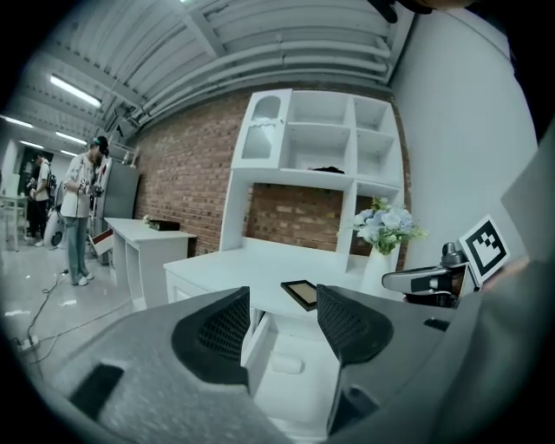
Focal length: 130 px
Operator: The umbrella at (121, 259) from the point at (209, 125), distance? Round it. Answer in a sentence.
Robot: This photo doesn't show any umbrella.
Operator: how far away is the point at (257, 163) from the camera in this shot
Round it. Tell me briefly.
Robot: Roughly 27 in from the viewpoint.
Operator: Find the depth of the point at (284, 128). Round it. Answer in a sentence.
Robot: The point at (284, 128) sits about 26 in away.
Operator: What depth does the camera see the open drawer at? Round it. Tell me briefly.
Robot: Roughly 10 in from the viewpoint.
